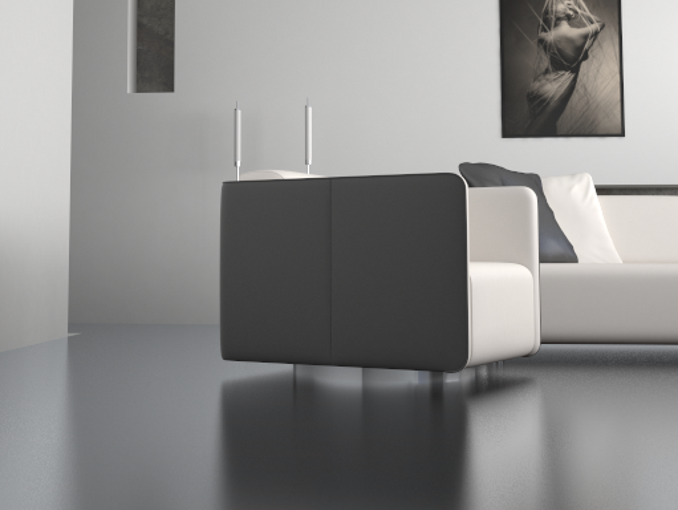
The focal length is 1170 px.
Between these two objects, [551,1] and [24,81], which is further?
[551,1]

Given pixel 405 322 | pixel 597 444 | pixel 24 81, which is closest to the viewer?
pixel 597 444

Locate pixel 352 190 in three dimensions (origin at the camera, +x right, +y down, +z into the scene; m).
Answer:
(0.04, -0.21, 3.79)

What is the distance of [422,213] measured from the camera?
368 cm

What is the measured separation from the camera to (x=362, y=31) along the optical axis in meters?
7.41

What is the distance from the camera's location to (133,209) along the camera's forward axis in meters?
7.44

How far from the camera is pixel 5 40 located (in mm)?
4920

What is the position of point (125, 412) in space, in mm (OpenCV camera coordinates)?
(-541, 397, 2964)

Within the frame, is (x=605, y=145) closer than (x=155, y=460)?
No

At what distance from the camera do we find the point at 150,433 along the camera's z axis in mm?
2599

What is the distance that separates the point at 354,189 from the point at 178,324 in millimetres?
3749

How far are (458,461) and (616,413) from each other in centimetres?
91

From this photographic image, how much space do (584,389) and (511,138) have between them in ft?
12.8

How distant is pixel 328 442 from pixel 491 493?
0.59m

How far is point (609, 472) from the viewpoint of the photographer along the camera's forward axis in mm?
2207

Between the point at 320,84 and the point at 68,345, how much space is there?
110 inches

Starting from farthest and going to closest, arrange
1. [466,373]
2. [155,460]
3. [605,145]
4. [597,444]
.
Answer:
[605,145] → [466,373] → [597,444] → [155,460]

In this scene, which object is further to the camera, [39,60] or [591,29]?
[591,29]

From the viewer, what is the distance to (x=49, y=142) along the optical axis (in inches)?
222

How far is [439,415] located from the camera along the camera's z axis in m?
3.00

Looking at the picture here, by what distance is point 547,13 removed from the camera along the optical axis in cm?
737

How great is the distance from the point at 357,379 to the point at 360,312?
233 millimetres

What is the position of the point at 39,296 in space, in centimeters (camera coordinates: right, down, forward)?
(-143, 20, 549)
